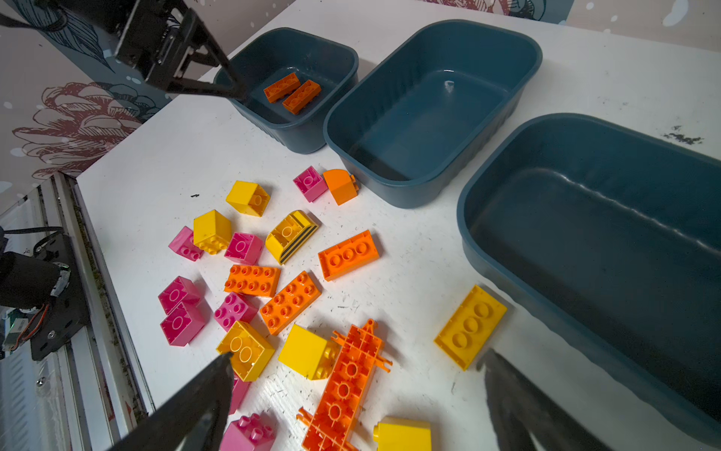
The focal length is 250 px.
How far must you still advance to be level with the yellow lego located at (471, 324)?
Answer: approx. 99 millimetres
How far should the hand move laterally to line up with the pink lego located at (311, 185)?
Answer: left by 59 millimetres
Suppose you drive the end effector forward by 600 millimetres. Would you still come up short of the yellow brick located at (249, 198)?
Answer: no
